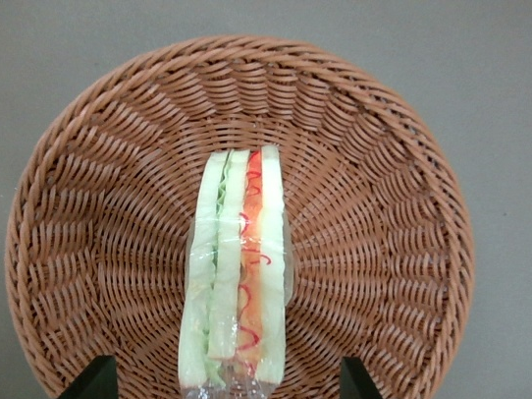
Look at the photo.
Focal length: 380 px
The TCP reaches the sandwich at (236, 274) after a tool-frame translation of 0.1 cm to the right, 3.1 cm up and 3.1 cm forward.
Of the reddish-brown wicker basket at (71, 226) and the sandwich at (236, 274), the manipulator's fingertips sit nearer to the sandwich.
